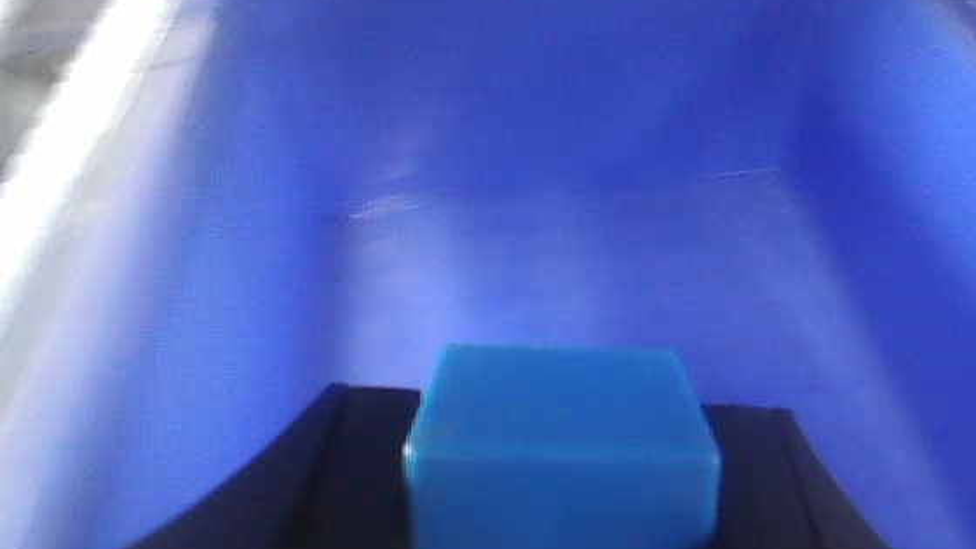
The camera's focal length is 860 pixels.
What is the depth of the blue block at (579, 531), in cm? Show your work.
True size ≈ 3.1 cm
Endpoints: (414, 528), (708, 534)
Size in pixels = √((708 - 414)² + (534 - 528)²) = 294 px
Depth = focal length · true size / size in pixels = 860 · 3.1 / 294 = 9.1 cm
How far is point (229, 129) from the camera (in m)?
0.382
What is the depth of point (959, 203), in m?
0.371
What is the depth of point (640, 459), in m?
0.090
